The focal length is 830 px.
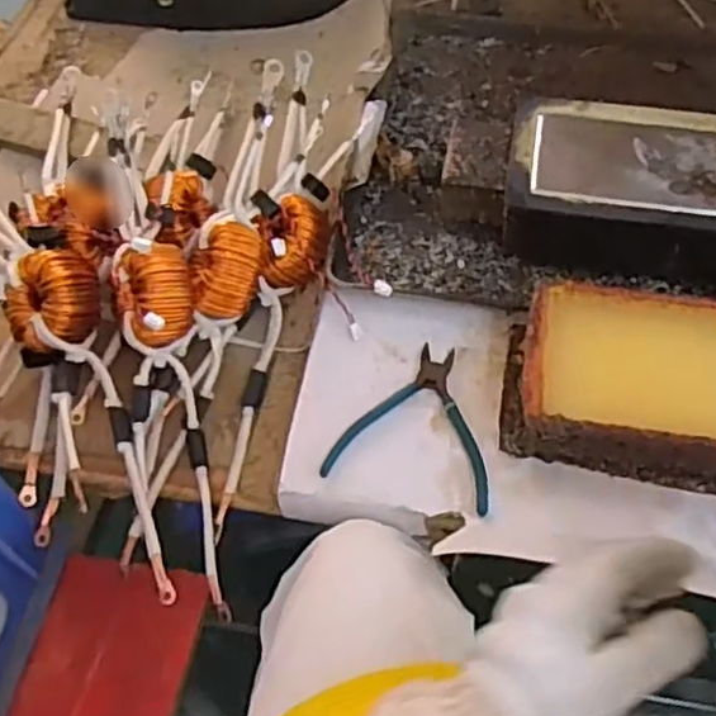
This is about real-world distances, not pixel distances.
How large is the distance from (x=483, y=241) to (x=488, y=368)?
0.133 meters

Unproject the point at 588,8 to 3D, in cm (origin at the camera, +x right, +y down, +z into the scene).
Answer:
(27.6, -41.9, 95.0)

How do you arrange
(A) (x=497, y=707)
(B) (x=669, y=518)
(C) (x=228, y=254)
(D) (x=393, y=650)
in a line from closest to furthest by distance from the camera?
(A) (x=497, y=707), (D) (x=393, y=650), (B) (x=669, y=518), (C) (x=228, y=254)

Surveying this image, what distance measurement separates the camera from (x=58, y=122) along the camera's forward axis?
0.862 m

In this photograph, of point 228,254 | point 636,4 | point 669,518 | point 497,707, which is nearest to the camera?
point 497,707

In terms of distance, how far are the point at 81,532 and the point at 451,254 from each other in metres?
0.393

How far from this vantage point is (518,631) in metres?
0.411

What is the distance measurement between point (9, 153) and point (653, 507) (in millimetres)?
730

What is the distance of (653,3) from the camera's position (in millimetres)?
946

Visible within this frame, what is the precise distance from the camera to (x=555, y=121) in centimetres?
72.1

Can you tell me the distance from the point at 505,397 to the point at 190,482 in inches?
10.35

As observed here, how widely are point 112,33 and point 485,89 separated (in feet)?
1.555

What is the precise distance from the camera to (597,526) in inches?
24.12

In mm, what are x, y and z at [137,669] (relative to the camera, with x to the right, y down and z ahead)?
(-164, 233, 658)

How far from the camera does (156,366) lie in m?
0.683

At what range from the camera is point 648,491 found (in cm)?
63.3

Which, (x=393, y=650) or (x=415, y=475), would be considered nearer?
(x=393, y=650)

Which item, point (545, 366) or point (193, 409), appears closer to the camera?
point (545, 366)

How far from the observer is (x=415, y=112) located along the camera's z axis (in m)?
0.859

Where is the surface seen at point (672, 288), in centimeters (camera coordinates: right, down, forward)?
(28.0, -6.2, 71.7)

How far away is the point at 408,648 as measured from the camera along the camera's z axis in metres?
0.548

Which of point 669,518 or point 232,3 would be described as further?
point 232,3

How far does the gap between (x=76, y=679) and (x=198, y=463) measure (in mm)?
178
